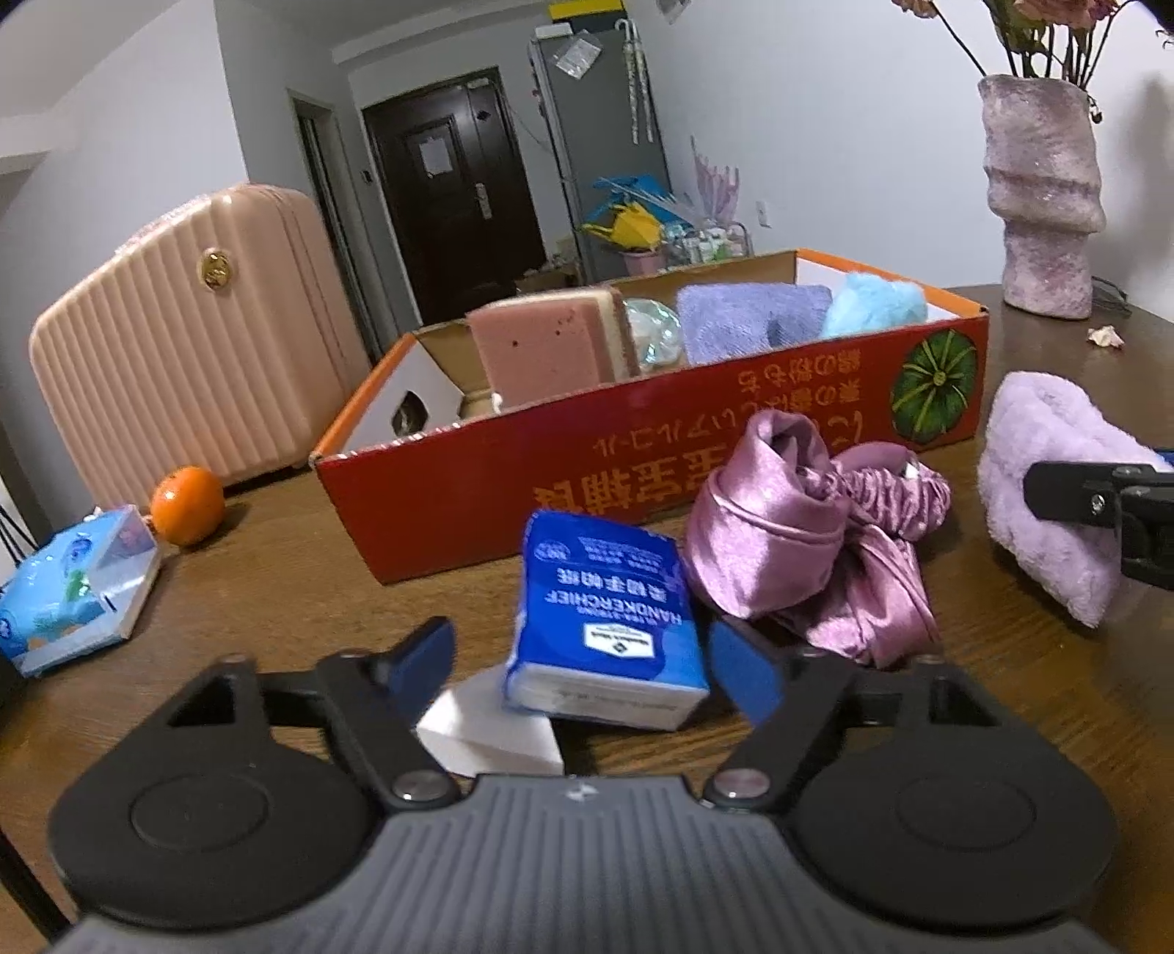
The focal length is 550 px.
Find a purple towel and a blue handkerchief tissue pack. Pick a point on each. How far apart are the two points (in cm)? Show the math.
Purple towel: pixel (742, 315), depth ~ 26.5 cm
Blue handkerchief tissue pack: pixel (604, 609), depth ~ 15.5 cm
Difference across the image ~ 14.6 cm
Depth difference = 26.5 - 15.5 = 11.0 cm
Distance = sqrt(difference across the image**2 + depth difference**2) = sqrt(14.6**2 + 11.0**2) = 18.3 cm
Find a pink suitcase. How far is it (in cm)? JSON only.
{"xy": [183, 330], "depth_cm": 32.2}
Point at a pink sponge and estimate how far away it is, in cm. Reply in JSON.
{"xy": [547, 352], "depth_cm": 23.3}
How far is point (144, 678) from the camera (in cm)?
21.8
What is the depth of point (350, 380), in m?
0.436
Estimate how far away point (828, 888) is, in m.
0.041
